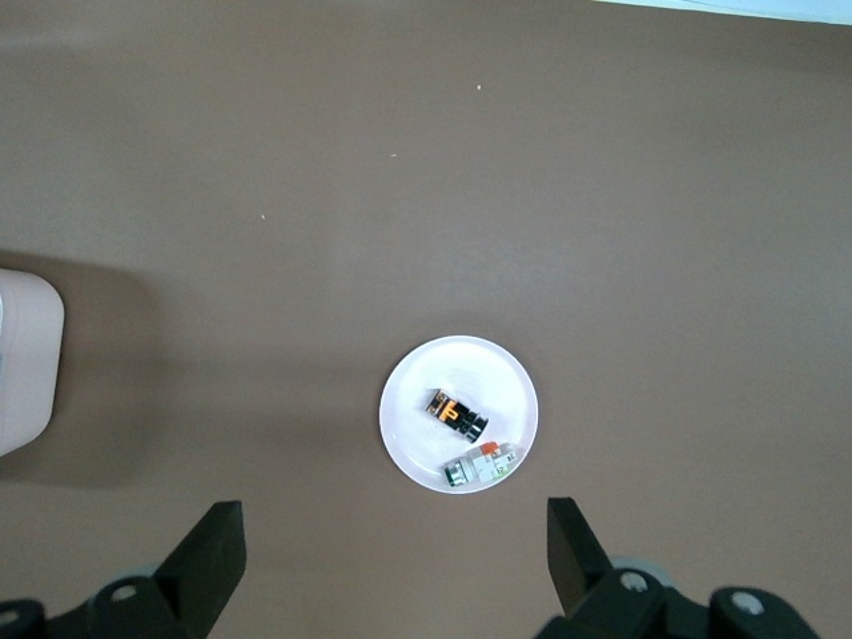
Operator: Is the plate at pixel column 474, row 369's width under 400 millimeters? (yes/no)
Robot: yes
